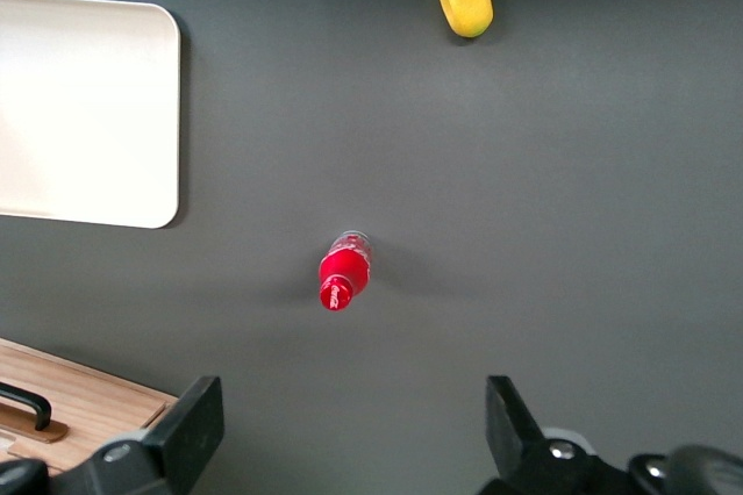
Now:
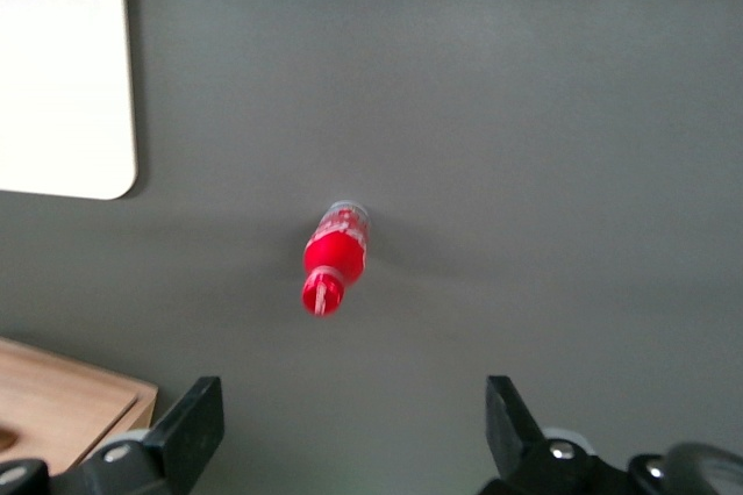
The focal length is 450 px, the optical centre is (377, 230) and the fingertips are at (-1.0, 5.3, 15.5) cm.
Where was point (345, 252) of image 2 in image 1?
[353, 265]
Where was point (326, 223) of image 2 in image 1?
[337, 245]
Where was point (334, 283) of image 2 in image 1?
[345, 286]
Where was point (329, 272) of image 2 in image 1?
[341, 277]
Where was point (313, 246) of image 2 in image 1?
[327, 260]
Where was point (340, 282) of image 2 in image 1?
[349, 287]
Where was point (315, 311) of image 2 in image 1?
[330, 307]
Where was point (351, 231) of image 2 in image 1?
[358, 250]
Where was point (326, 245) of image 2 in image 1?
[338, 259]
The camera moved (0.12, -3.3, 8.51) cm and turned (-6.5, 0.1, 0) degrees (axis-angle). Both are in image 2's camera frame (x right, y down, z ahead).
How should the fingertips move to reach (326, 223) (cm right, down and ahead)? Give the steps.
Same point in image 1: (337, 245)
Lens distortion: small
With the camera's turn undone = (337, 245) rotated by (6.5, -0.1, 0) degrees = (336, 194)
Disparity in y = 194 − 223 = -29 px
Pixels from centre = 194 − 230 = -36 px
Depth = (focal length × move down − pixels from centre × move ahead) ÷ disparity = (450 × (-3.3) − (-36) × 8.51) ÷ (-29) = (-1485 − (-306.36)) ÷ (-29) = -1178.64 ÷ (-29) = 40.6 cm
Right of the camera = (x − centre x) × depth ÷ focal length = (326 − 377) × 40.6 ÷ 450 = -4.6 cm
Down from the camera = (y − centre y) × depth ÷ focal length = (223 − 230) × 40.6 ÷ 450 = -0.6 cm
Offset = (right, down, depth) − fingertips = (-4.6, -0.6, 40.6) − (-1.0, 5.3, 15.5) = (-3.6, -5.9, 25.1) cm
Would closing now pinch that exact spot? no
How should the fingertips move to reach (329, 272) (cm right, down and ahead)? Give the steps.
Same point in image 1: (341, 277)
Lens distortion: small
With the camera's turn undone = (341, 277) rotated by (6.5, -0.1, 0) degrees = (340, 226)
Disparity in y = 226 − 272 = -46 px
Pixels from centre = 226 − 230 = -4 px
Depth = (focal length × move down − pixels from centre × move ahead) ÷ disparity = (450 × (-3.3) − (-4) × 8.51) ÷ (-46) = (-1485 − (-34.04)) ÷ (-46) = -1450.96 ÷ (-46) = 31.5 cm
Right of the camera = (x − centre x) × depth ÷ focal length = (329 − 377) × 31.5 ÷ 450 = -3.4 cm
Down from the camera = (y − centre y) × depth ÷ focal length = (272 − 230) × 31.5 ÷ 450 = 2.9 cm
Offset = (right, down, depth) − fingertips = (-3.4, 2.9, 31.5) − (-1.0, 5.3, 15.5) = (-2.4, -2.4, 16.0) cm
Would closing now pinch that exact spot? no
